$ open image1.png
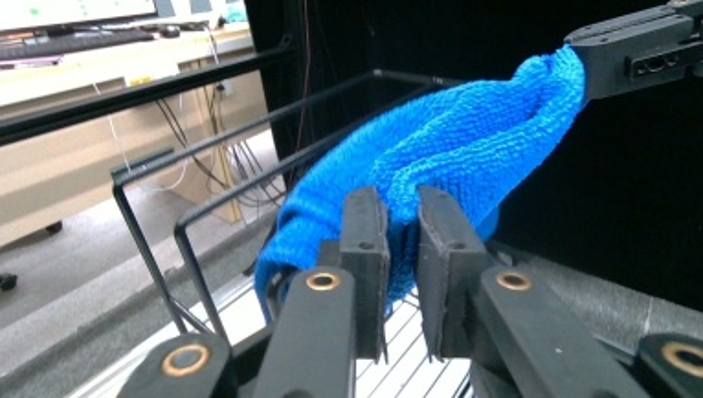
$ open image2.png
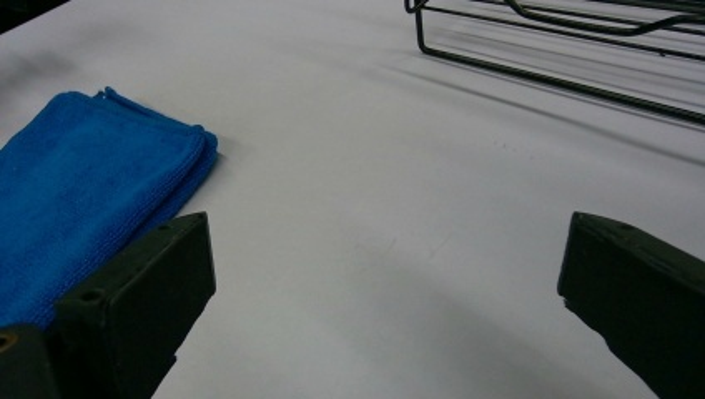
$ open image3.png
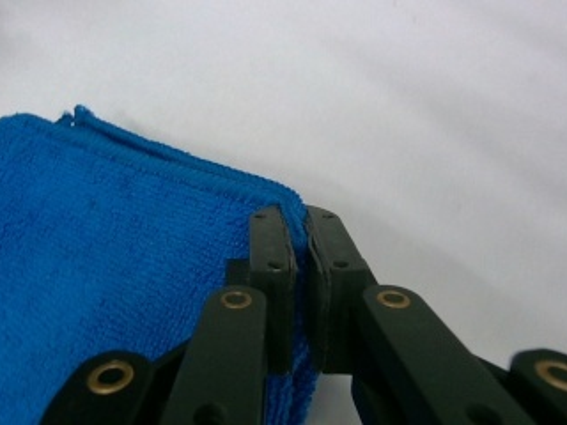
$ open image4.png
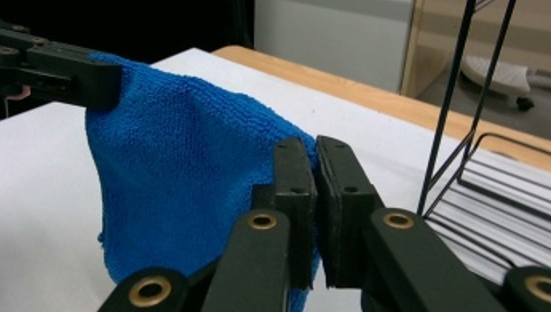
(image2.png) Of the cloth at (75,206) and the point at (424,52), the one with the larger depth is the point at (424,52).
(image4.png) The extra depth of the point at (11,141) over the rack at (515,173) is 96 mm.
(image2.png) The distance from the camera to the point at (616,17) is 238 mm.
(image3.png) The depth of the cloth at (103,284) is 107 mm.
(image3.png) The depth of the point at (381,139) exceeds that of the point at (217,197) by 51 mm.
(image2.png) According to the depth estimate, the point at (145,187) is 203 mm from the camera.
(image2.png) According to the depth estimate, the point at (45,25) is 467 mm from the camera.
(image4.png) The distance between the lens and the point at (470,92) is 1726 mm.
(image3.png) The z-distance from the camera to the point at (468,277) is 136 mm.
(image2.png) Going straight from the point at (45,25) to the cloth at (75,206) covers 414 mm.
